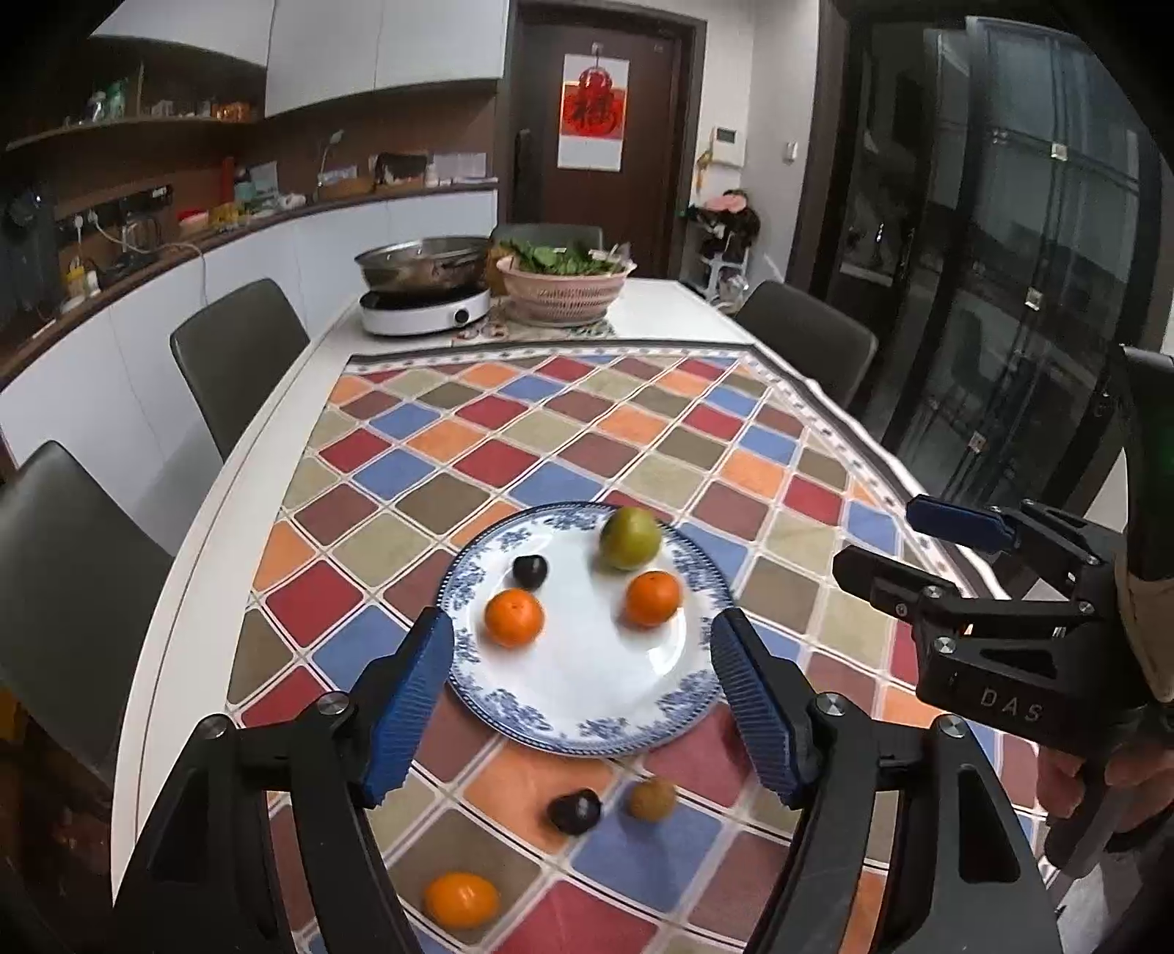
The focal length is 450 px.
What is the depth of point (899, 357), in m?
1.298
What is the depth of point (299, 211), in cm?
130.2
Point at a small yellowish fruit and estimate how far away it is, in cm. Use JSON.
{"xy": [651, 799], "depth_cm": 20.4}
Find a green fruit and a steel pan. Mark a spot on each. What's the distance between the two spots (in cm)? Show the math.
Green fruit: at (629, 539), depth ~ 33.0 cm
Steel pan: at (422, 269), depth ~ 64.0 cm
Offset across the image ~ 50.3 cm
Depth offset = 64.0 - 33.0 = 31.0 cm
Straight-line distance = sqrt(offset across the image**2 + depth offset**2) = sqrt(50.3**2 + 31.0**2) = 59.1 cm
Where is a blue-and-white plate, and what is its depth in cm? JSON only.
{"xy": [587, 682], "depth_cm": 28.0}
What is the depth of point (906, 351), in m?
1.255
